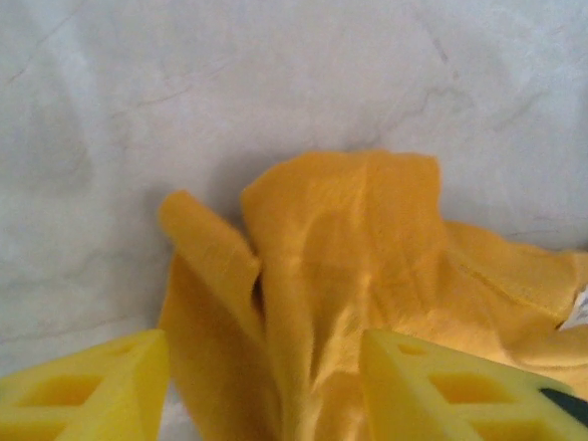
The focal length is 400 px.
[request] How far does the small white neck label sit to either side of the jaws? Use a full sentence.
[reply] Relative to the jaws, the side-to-side position of the small white neck label is 11.4 cm to the right.
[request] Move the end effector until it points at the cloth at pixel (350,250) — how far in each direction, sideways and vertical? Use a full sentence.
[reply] The in-plane displacement between the gripper axis and the cloth amounts to 2.2 cm to the right and 1.7 cm up.
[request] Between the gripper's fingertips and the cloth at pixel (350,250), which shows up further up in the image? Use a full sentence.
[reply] The cloth at pixel (350,250) is further up in the image.
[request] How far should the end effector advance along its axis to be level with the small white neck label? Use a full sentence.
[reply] Looking down the gripper's axis, the fingertips are behind the small white neck label by 4.0 cm.
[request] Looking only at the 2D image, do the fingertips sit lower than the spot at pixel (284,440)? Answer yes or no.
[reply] No.
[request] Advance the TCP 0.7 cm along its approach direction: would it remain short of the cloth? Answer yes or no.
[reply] Yes.
